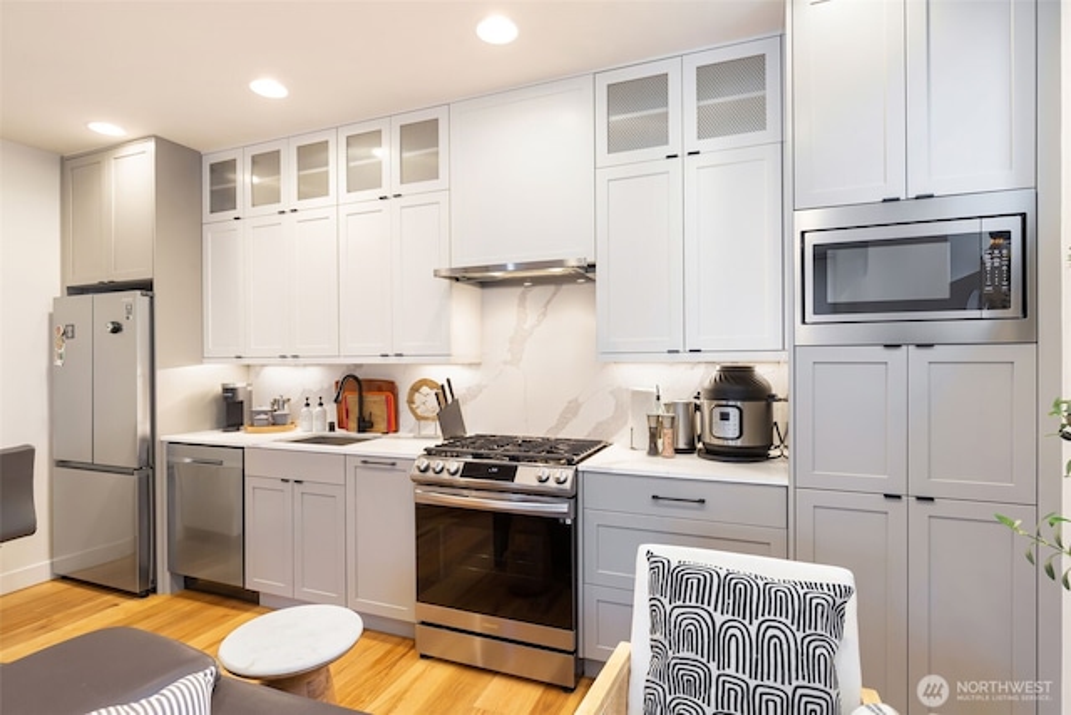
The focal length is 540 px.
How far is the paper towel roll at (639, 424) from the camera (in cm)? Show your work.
Edge pixels: (644, 388), (641, 450)
Real size ≈ 30.5 cm
Apparent size = √((644 − 641)² + (450 − 388)²) = 62 px
Depth = focal length × real size ÷ apparent size = 540 × 30.5 ÷ 62 = 265.6 cm
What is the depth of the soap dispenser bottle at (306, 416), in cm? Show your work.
Edge pixels: (307, 396), (307, 432)
Real size ≈ 23.0 cm
Apparent size = 432 − 396 = 36 px
Depth = focal length × real size ÷ apparent size = 540 × 23.0 ÷ 36 = 345.0 cm
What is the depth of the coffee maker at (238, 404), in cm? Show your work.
Edge pixels: (237, 383), (237, 431)
Real size ≈ 30.9 cm
Apparent size = 431 − 383 = 48 px
Depth = focal length × real size ÷ apparent size = 540 × 30.9 ÷ 48 = 347.6 cm
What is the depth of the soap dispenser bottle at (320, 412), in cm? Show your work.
Edge pixels: (320, 396), (320, 432)
Real size ≈ 23.1 cm
Apparent size = 432 − 396 = 36 px
Depth = focal length × real size ÷ apparent size = 540 × 23.1 ÷ 36 = 346.5 cm
